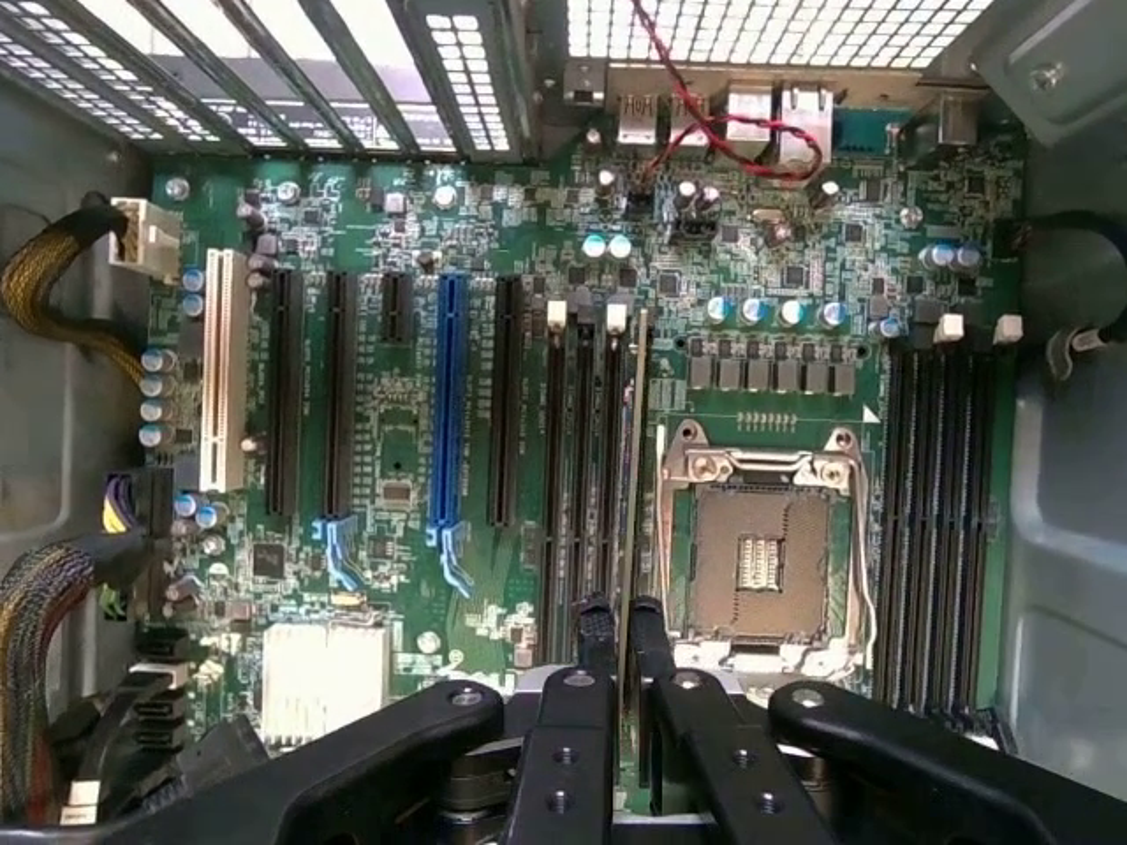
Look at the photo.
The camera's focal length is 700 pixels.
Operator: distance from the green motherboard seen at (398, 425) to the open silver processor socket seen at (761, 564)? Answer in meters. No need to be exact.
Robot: about 0.14 m
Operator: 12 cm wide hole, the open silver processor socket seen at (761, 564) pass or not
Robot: yep
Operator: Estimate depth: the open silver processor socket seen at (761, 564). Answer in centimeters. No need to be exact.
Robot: about 25 cm
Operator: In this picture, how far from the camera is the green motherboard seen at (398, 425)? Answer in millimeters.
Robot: about 258 mm
